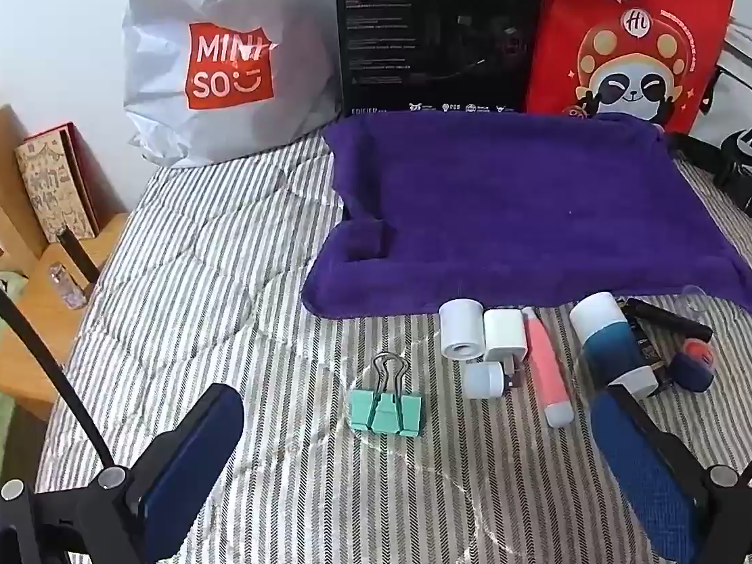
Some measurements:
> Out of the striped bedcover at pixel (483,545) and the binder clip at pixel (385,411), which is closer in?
striped bedcover
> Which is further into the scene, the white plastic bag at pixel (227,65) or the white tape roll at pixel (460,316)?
white plastic bag
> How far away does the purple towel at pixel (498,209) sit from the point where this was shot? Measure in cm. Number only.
35.7
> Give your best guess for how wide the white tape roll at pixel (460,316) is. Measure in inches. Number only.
1.1
